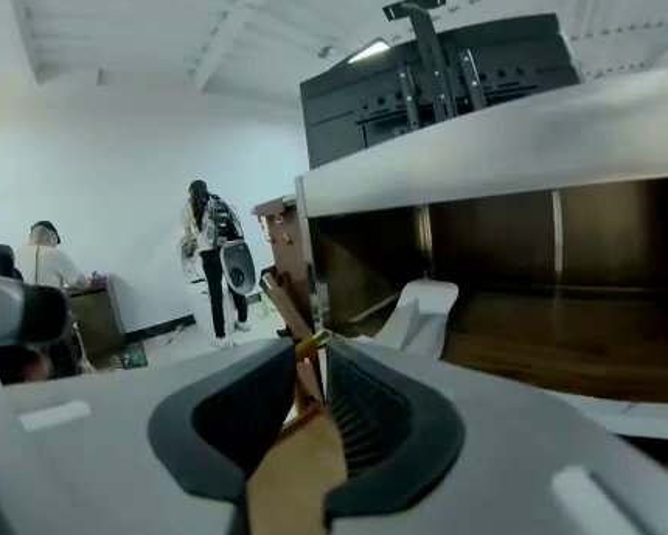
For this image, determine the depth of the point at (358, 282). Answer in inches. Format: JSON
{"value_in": 20.3}
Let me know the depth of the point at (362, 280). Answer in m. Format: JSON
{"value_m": 0.523}
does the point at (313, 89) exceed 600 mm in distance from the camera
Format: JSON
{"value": true}
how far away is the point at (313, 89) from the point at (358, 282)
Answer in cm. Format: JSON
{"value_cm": 90.8}
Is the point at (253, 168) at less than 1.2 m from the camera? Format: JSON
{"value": false}
